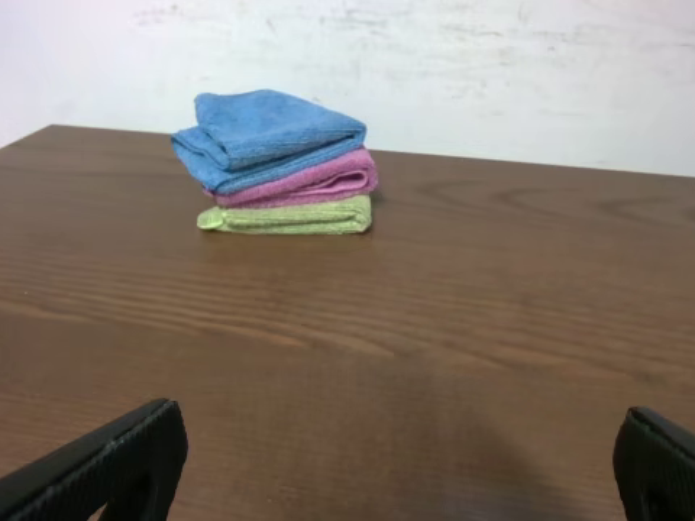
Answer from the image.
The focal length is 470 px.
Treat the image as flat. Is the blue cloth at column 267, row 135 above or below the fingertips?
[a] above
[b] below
a
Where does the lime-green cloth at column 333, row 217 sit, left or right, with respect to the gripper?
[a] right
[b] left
b
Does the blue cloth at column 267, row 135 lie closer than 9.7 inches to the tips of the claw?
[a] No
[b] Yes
a
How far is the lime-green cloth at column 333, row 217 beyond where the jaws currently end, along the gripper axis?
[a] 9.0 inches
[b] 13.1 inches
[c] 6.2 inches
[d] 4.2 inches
b
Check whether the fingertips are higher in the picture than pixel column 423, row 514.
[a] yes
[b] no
a
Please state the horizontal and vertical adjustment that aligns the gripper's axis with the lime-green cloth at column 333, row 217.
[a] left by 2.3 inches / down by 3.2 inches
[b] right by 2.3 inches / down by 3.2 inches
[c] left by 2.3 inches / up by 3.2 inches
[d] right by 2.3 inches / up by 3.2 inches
a
